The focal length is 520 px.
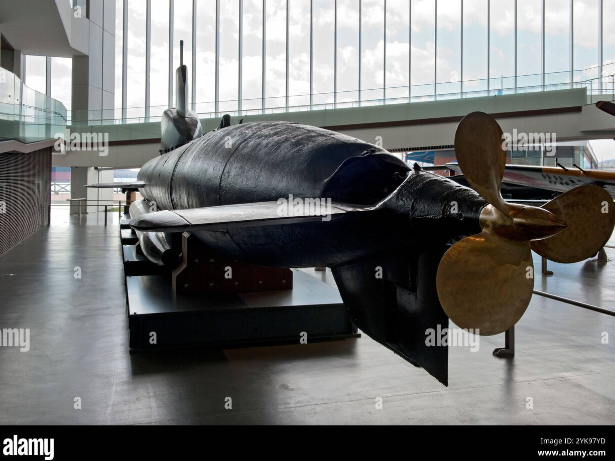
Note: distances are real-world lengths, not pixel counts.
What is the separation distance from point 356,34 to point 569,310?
22347mm

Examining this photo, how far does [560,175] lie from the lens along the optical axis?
8959 mm

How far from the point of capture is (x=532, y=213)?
236cm

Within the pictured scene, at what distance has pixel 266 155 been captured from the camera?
13.8 ft

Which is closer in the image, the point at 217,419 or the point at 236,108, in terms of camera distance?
the point at 217,419

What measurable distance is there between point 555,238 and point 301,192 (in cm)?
170

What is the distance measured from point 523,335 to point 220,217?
4716 mm

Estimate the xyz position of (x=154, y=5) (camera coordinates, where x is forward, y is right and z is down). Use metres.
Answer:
(27.18, -8.09, -11.89)

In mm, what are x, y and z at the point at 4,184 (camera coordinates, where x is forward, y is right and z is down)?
(11770, -6954, -1059)

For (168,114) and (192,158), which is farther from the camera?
(168,114)

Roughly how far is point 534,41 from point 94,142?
67.5 ft

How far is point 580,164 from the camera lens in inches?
665

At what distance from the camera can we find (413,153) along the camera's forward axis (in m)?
21.6

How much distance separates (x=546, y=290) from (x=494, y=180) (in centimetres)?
730

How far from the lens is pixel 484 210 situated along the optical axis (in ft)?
8.61

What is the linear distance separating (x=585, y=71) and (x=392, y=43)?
32.5 ft

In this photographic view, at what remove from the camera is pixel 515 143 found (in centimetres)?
2040

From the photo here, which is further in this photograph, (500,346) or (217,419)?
(500,346)

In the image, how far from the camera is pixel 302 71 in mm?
27163

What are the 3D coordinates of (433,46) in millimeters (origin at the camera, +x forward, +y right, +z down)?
(25439, 6187, -9058)

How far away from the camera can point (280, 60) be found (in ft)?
89.6

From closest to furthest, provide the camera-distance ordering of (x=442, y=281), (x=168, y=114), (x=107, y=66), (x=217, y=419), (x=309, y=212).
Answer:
(x=442, y=281), (x=309, y=212), (x=217, y=419), (x=168, y=114), (x=107, y=66)

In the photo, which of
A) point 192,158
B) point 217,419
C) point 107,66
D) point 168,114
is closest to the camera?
point 217,419
